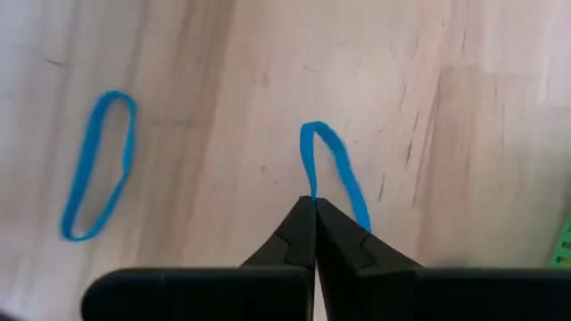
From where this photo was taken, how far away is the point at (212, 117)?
15.1 cm

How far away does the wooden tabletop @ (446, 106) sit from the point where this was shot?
14.1 cm

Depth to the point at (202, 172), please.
14.9 cm

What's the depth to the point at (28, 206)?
15.6 cm

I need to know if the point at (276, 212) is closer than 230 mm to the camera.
Yes

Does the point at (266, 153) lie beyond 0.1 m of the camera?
Yes

